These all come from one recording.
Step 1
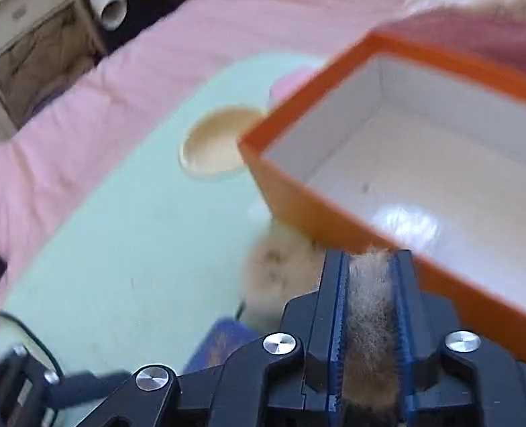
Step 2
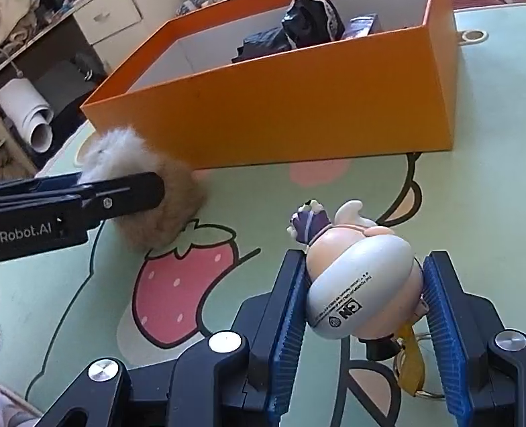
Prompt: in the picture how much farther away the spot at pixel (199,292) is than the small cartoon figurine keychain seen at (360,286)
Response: 10.1 centimetres.

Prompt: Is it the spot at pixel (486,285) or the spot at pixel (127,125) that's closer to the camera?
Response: The spot at pixel (486,285).

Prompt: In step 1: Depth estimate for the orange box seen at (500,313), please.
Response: 13.0 centimetres.

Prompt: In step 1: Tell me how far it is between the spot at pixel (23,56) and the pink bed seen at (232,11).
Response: 120.0 centimetres.

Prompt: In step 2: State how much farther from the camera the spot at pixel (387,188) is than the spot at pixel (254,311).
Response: 9.1 centimetres.

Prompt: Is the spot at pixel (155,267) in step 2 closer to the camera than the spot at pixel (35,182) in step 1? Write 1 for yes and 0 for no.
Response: 1

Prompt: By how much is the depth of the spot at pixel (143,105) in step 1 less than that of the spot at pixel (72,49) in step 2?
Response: 105.2 centimetres.

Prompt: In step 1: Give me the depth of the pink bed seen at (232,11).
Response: 89.2 centimetres.

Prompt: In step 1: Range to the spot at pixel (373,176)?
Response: 25.4 centimetres.

